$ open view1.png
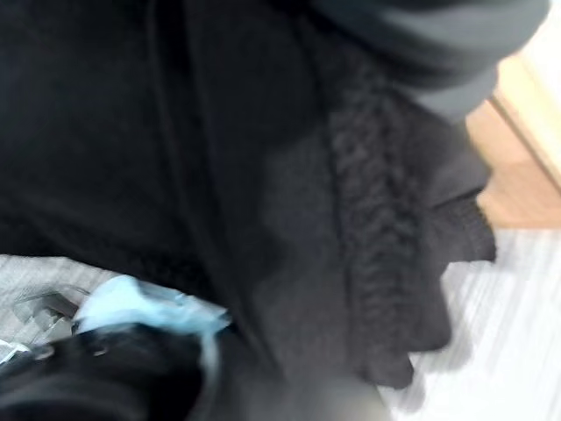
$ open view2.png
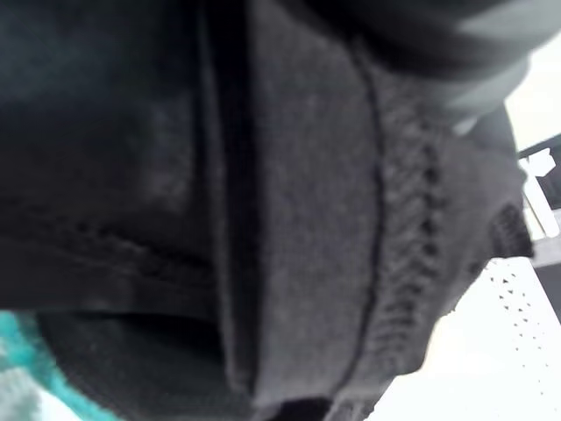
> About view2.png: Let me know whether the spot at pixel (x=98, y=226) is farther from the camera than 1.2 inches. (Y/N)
Y
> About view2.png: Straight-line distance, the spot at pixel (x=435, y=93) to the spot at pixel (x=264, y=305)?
2.6 inches
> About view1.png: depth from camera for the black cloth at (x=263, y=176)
3.7 inches
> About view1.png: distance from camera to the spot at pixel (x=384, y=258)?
3.5 inches
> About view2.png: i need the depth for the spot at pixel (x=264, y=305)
2.2 inches
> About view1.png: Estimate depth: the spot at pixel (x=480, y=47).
2.5 inches
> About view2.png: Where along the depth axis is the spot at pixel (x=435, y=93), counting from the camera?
2.6 inches
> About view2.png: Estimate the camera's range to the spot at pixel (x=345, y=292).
2.4 inches
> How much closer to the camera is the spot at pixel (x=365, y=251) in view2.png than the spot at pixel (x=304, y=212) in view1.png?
1.4 inches
